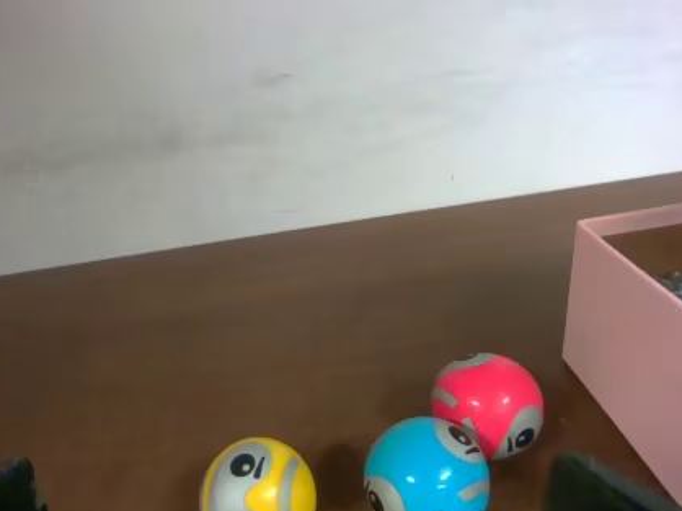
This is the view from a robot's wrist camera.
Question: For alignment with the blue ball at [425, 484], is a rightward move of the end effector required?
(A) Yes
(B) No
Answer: (A)

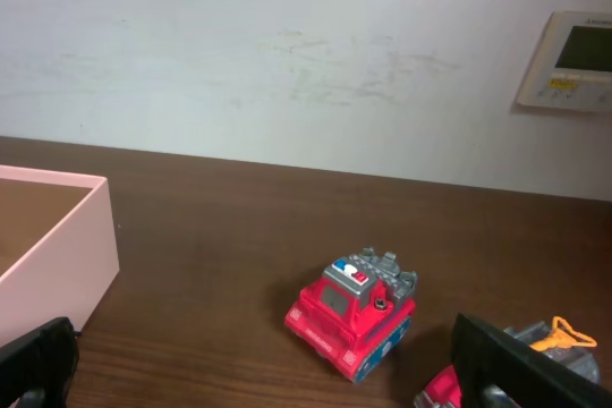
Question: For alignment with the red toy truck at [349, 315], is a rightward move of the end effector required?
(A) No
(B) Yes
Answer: (B)

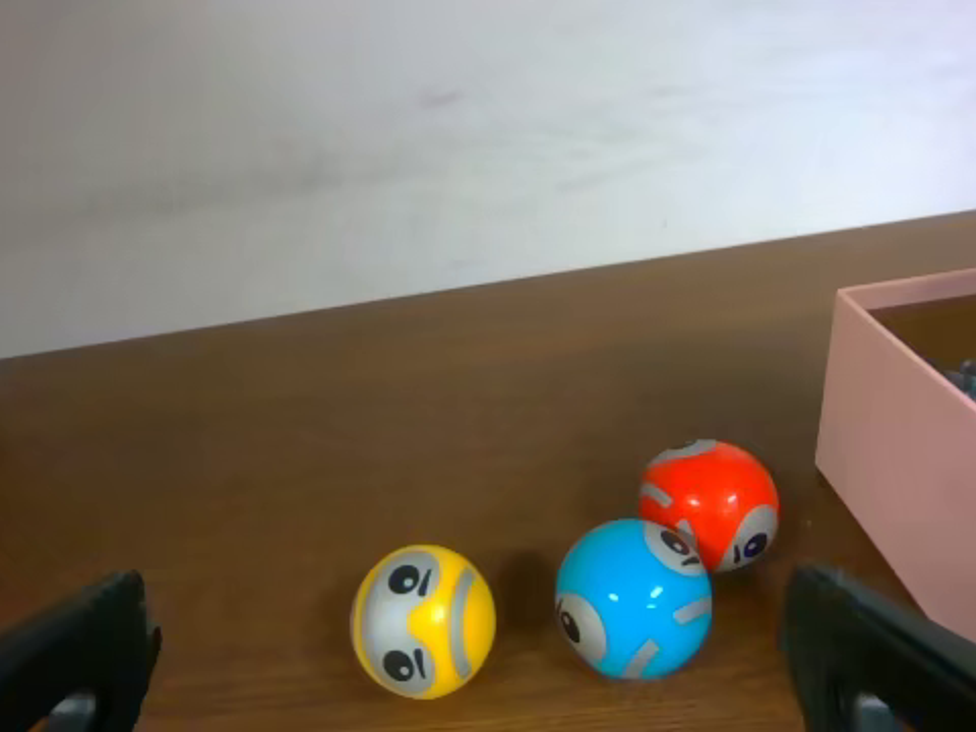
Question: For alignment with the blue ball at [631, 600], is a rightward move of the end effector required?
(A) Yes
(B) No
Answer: (A)

